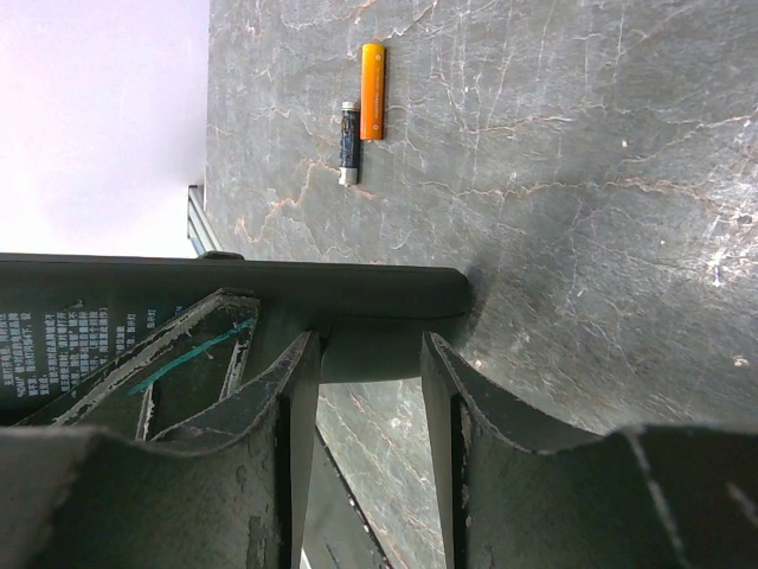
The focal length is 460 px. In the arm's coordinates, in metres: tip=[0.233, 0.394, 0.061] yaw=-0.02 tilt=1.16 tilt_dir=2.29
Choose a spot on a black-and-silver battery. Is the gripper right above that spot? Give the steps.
Black-and-silver battery: pixel (351, 109)
Going straight down, the gripper lands at: (409, 335)
Offset right in the picture ~ -0.088 m
Offset up in the picture ~ 0.094 m
Picture right, in the arm's axes = (cos(yaw), sin(yaw)) = (cos(-0.02), sin(-0.02)) = (1.000, -0.020)
Picture up, in the arm's axes = (-sin(yaw), cos(yaw)) = (0.020, 1.000)
Move = offset right * picture right + offset up * picture up = -0.088 * (1.000, -0.020) + 0.094 * (0.020, 1.000) = (-0.086, 0.096) m
Target = tip + move = (0.233, 0.394) + (-0.086, 0.096) = (0.147, 0.490) m
Length of the move = sqrt((-0.086)**2 + 0.096**2) = 0.129 m
Lined up (within 0.02 m)? 0.129 >= 0.02, so no
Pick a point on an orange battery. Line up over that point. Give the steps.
Orange battery: pixel (372, 80)
Going straight down, the gripper lands at: (409, 335)
Offset right in the picture ~ -0.066 m
Offset up in the picture ~ 0.103 m
Picture right, in the arm's axes = (cos(yaw), sin(yaw)) = (cos(-0.02), sin(-0.02)) = (1.000, -0.020)
Picture up, in the arm's axes = (-sin(yaw), cos(yaw)) = (0.020, 1.000)
Move = offset right * picture right + offset up * picture up = -0.066 * (1.000, -0.020) + 0.103 * (0.020, 1.000) = (-0.064, 0.104) m
Target = tip + move = (0.233, 0.394) + (-0.064, 0.104) = (0.169, 0.498) m
Length of the move = sqrt((-0.064)**2 + 0.104**2) = 0.122 m
Lined up already (within 0.02 m)? 0.122 >= 0.02, so no
